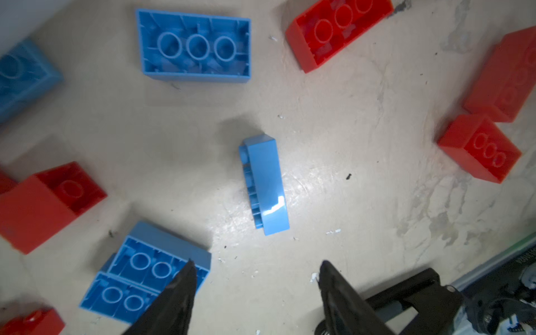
Scanning the image right to left, which of the red lego located at column 43, row 204 or the blue brick located at column 259, row 157 would the arm reach last?
Answer:
The red lego.
To drag the blue brick located at column 259, row 157 away from the red lego located at column 43, row 204, should I pull it rightward in the picture?
Answer:
Yes.
